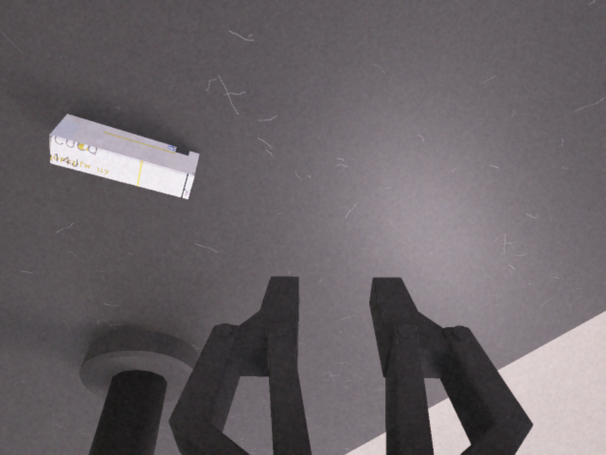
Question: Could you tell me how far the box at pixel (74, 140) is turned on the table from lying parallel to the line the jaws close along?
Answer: ~23°

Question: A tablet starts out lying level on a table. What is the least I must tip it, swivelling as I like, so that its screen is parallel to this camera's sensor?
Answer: ~43°

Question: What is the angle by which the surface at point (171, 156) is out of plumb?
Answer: ~0°

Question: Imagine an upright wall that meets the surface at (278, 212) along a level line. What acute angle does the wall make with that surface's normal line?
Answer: ~0°

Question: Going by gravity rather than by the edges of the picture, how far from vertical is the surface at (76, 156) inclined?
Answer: ~90°

